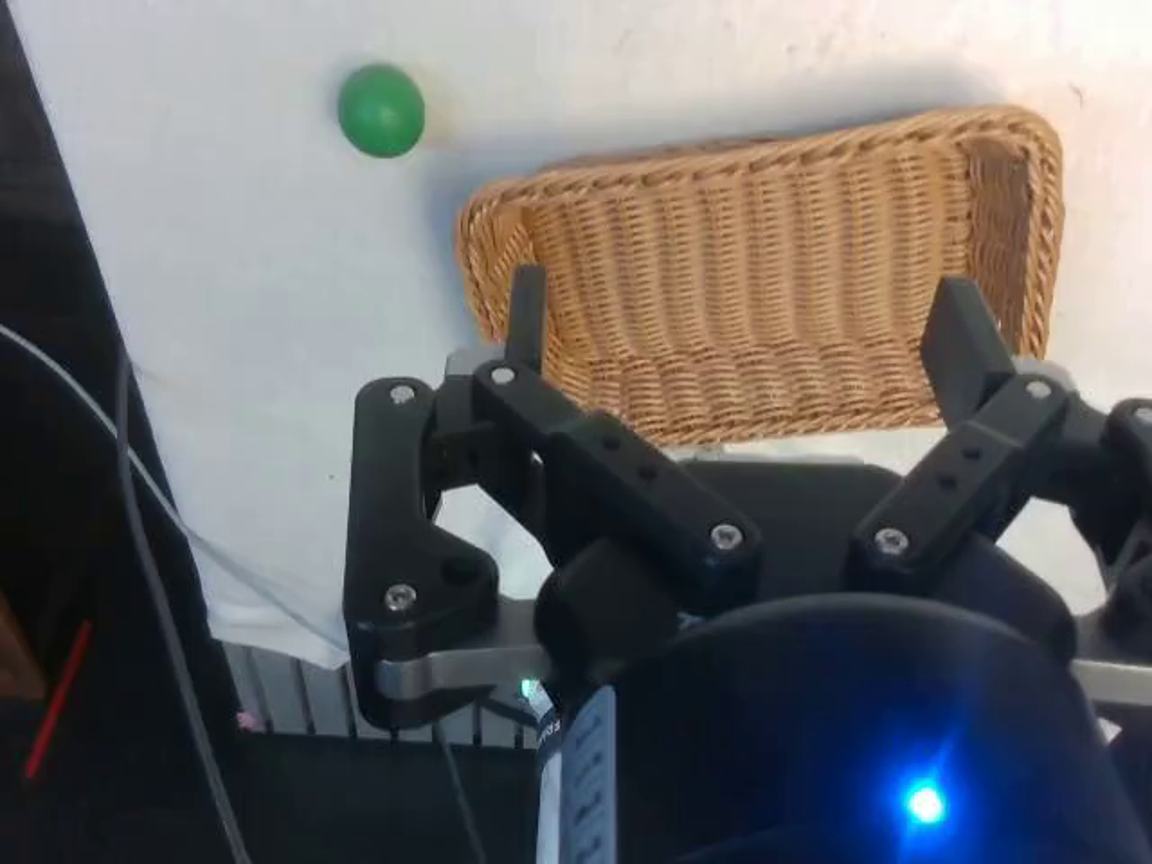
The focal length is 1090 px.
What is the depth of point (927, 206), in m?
0.59
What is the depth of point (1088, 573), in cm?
81.5
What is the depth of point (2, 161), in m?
1.14
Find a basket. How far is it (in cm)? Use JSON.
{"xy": [742, 287], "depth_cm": 62.9}
